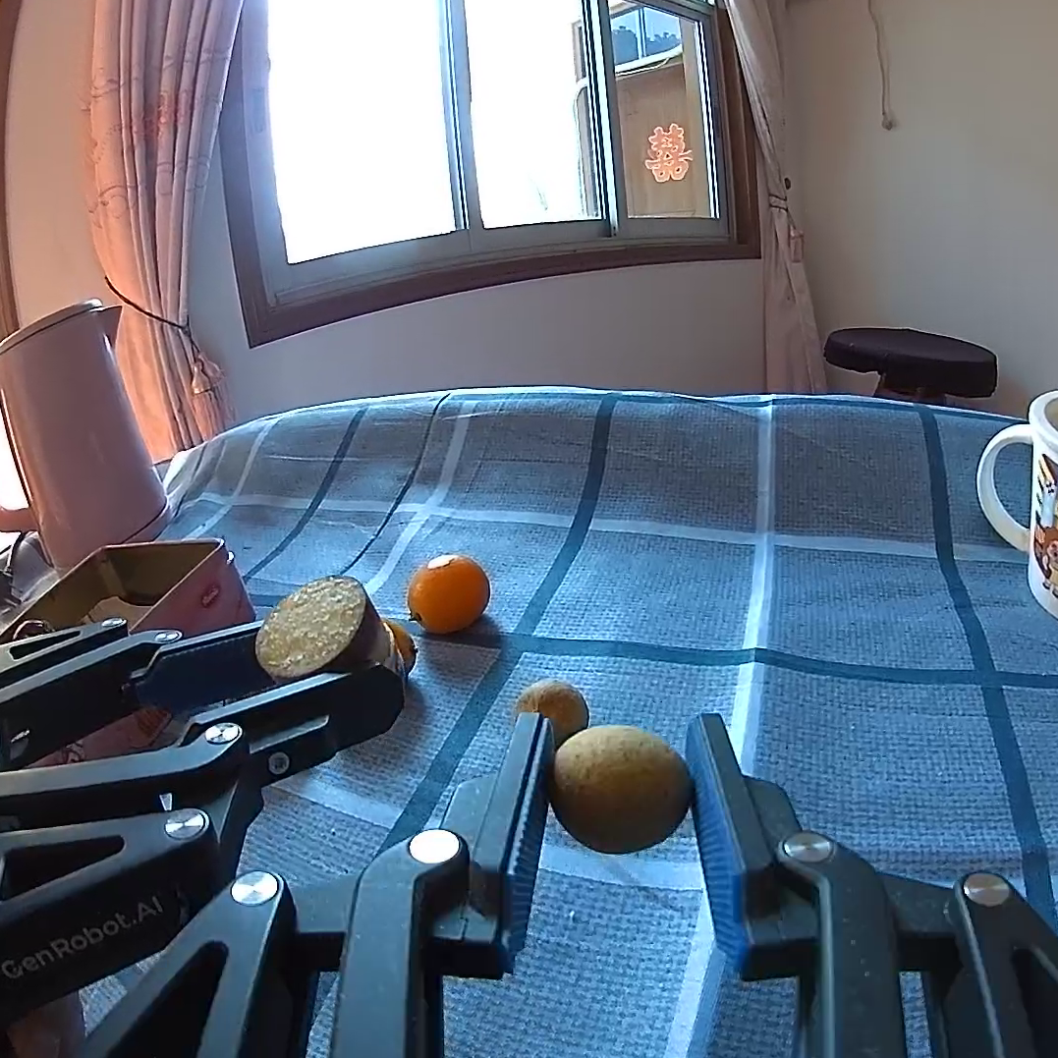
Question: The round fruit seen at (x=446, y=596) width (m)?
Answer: Probably around 0.040 m.

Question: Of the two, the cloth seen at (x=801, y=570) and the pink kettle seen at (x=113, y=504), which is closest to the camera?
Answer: The cloth, I think.

